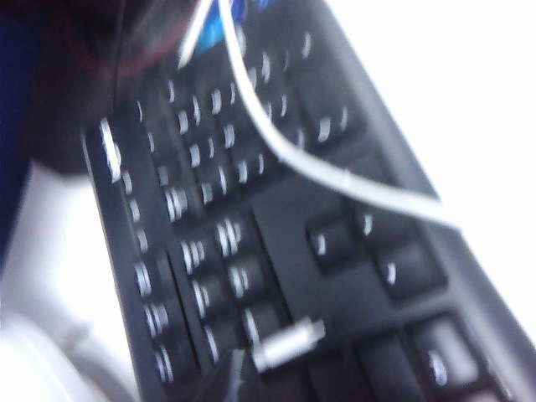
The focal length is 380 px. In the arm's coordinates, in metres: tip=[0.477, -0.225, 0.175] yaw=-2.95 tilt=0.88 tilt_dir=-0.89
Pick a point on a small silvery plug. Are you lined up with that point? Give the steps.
Small silvery plug: pixel (288, 342)
Spot straight below the gripper: (319, 337)
Error right in the image ≈ -0.012 m
Error up in the image ≈ -0.003 m
Image right, in the arm's axes = (cos(yaw), sin(yaw)) = (cos(-2.95), sin(-2.95)) = (-0.982, -0.190)
Image up, in the arm's axes = (-sin(yaw), cos(yaw)) = (0.190, -0.982)
Move = error right × image right + error up × image up = -0.012 × (-0.982, -0.190) + (-0.003) × (0.190, -0.982) = (0.011, 0.005) m
New position = tip + move = (0.477, -0.225) + (0.011, 0.005) = (0.488, -0.220) m
Distance to move = √(0.011² + 0.005²) = 0.012 m
Lined up (within 0.02 m)? 0.012 < 0.02, so yes
